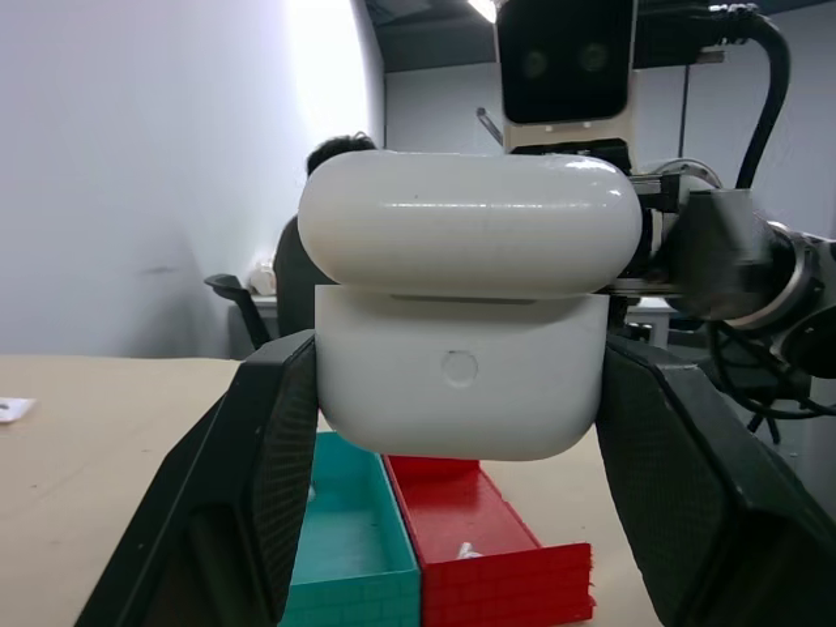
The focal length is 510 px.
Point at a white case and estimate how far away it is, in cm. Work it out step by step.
Position in the image: (463, 320)
Edges: (317, 369), (599, 379)
Apparent size = sqrt((599 - 317)^2 + (379 - 369)^2) = 282 px
Actual size ≈ 4.9 cm
Depth = focal length * actual size / apparent size = 510 * 4.9 / 282 = 8.9 cm
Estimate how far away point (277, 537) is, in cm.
6.9
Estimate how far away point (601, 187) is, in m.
0.08
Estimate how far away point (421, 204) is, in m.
0.08
